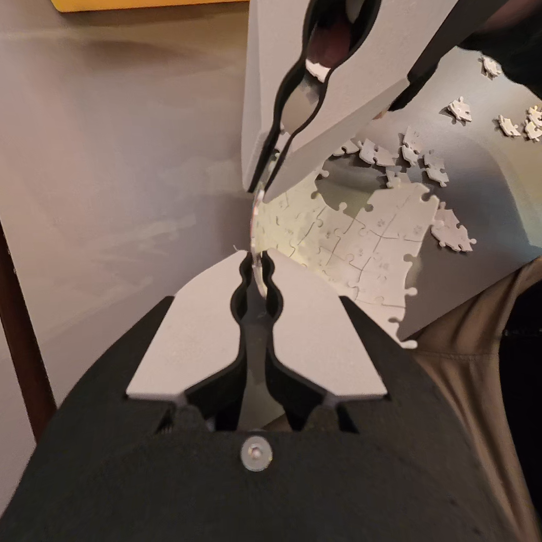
Camera distance of pixel x=481, y=419? Write numbers in words.
=> Two hundred fifty-eight millimetres.
Need the closer of pixel x=51, y=203 and pixel x=221, y=401 to the camera.
=> Pixel x=221, y=401.
Estimate the distance that separates pixel x=254, y=284 and pixel x=11, y=247. Write numbers in words.
=> One hundred thirty-one millimetres.
